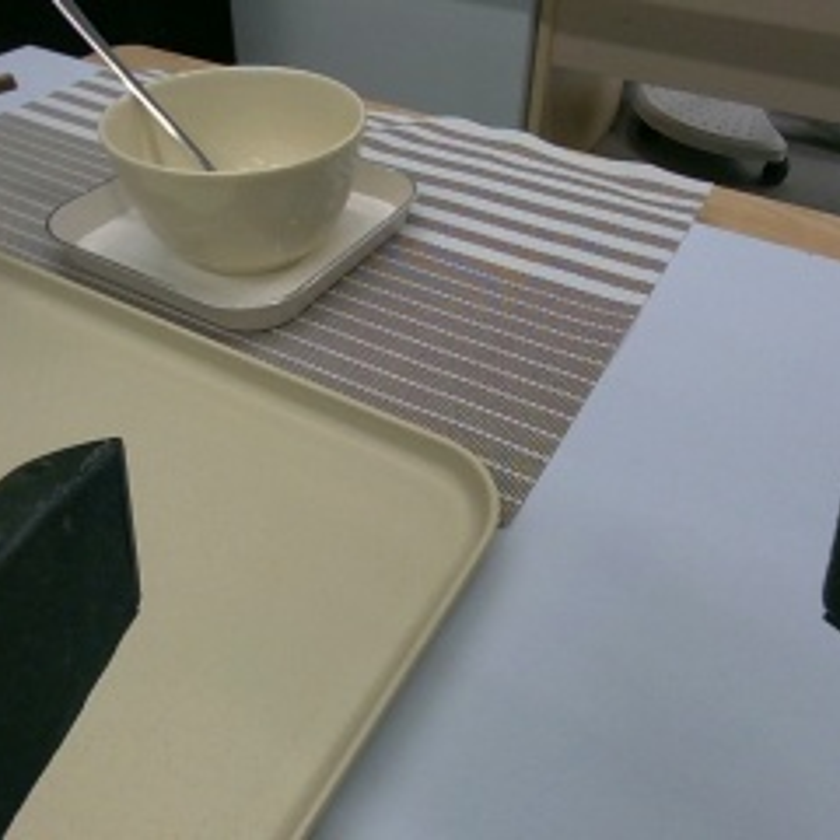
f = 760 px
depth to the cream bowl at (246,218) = 32.8 cm
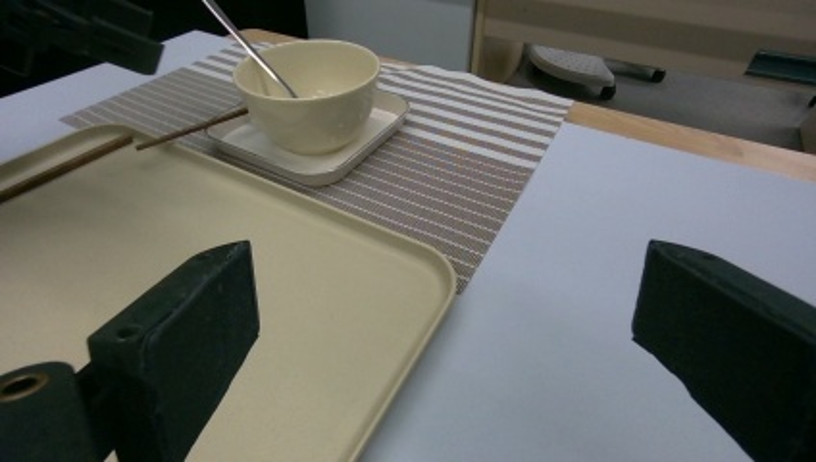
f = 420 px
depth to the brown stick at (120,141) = 37.5 cm
